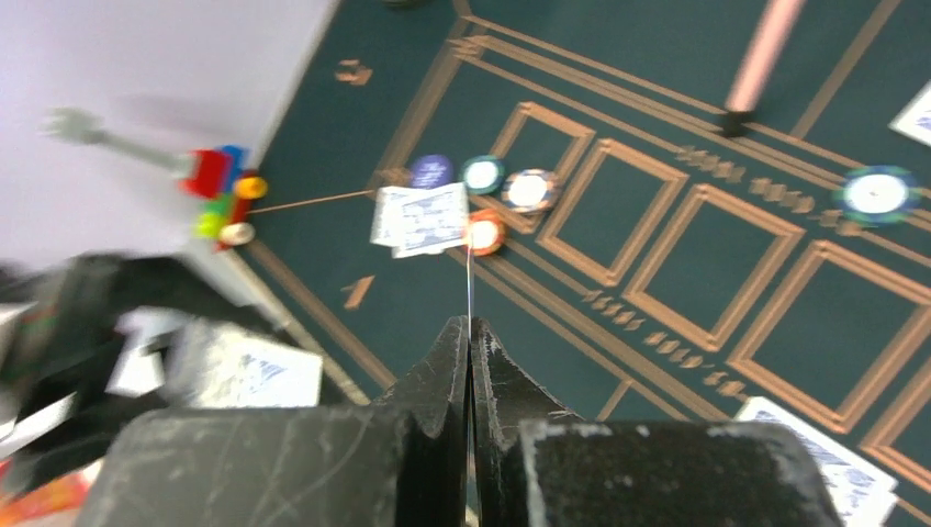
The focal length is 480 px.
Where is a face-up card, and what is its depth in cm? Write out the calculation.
Position in the image: (435, 209)
Edges: (425, 191), (434, 252)
Apparent size = sqrt((434 - 425)^2 + (252 - 191)^2) = 62 px
Actual size: about 6.6 cm
Distance from the camera = focal length * actual size / apparent size = 480 * 6.6 / 62 = 51.1 cm
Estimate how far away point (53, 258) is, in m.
0.596
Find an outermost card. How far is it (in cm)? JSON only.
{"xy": [906, 126], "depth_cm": 31.8}
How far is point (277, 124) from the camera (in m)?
0.650
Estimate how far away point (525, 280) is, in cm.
44.2
